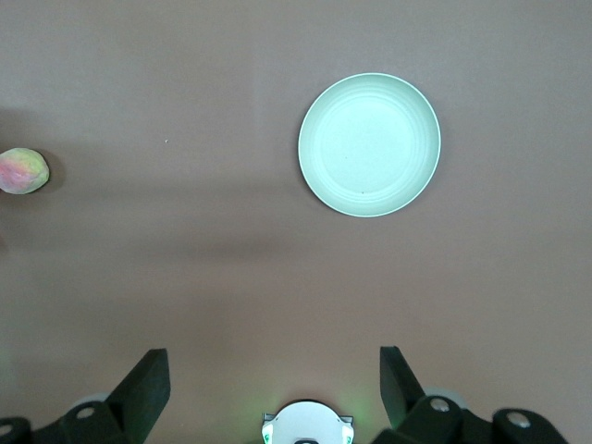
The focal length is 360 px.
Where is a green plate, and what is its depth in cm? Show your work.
Location: (371, 145)
Edges: (369, 73), (369, 216)
Size in the image = 216 - 73 = 143 px
Actual size ~ 22.6 cm
Depth = focal length * actual size / size in the image = 360 * 22.6 / 143 = 56.9 cm
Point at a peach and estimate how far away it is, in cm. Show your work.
Location: (22, 171)
Edges: (24, 148), (24, 193)
Size in the image = 193 - 148 = 45 px
Actual size ~ 7.6 cm
Depth = focal length * actual size / size in the image = 360 * 7.6 / 45 = 60.8 cm
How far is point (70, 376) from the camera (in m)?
0.732
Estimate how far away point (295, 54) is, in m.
0.559
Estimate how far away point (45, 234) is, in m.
0.655
